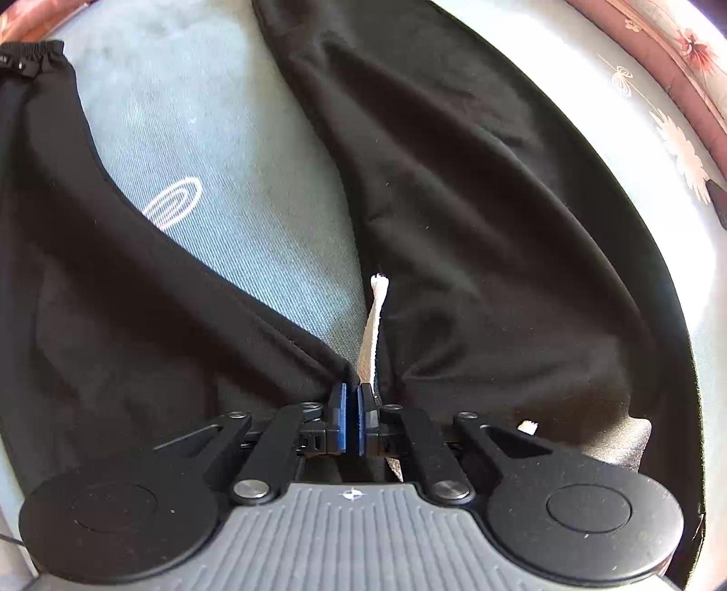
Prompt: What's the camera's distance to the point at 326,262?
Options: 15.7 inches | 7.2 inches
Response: 7.2 inches

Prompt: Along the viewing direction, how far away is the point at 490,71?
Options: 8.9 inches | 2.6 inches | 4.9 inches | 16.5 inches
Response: 8.9 inches

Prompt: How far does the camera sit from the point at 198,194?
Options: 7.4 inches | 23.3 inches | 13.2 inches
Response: 7.4 inches

